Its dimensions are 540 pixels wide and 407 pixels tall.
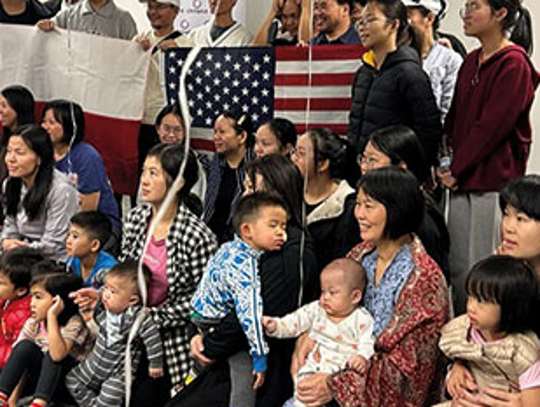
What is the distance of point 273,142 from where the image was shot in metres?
3.03

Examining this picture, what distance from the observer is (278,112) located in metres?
3.43

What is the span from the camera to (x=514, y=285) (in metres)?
1.83

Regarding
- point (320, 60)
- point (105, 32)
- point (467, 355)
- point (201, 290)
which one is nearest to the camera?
point (467, 355)

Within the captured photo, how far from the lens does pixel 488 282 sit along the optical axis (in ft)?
6.04

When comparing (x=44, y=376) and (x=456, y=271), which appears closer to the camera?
(x=44, y=376)

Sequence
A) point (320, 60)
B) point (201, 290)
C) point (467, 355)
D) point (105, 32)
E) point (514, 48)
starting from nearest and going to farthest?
1. point (467, 355)
2. point (201, 290)
3. point (514, 48)
4. point (320, 60)
5. point (105, 32)

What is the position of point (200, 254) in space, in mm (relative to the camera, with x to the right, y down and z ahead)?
(-244, 174, 2679)

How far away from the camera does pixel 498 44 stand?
285cm

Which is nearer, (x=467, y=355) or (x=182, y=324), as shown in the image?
(x=467, y=355)

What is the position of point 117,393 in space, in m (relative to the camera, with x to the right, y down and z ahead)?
(-0.49, 0.61, 2.51)

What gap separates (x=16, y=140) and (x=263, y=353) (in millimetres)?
1608

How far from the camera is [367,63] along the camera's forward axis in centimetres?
307

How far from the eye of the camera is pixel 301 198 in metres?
2.64

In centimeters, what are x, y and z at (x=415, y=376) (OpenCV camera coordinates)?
(38, 45, 211)

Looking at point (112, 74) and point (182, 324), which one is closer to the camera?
point (182, 324)

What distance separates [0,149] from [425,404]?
252 cm

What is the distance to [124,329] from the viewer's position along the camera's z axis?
256cm

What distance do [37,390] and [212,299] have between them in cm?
73

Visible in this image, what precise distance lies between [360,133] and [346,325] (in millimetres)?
1084

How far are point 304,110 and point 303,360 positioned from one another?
57.1 inches

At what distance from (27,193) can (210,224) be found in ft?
2.69

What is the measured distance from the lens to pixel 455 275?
3.15 metres
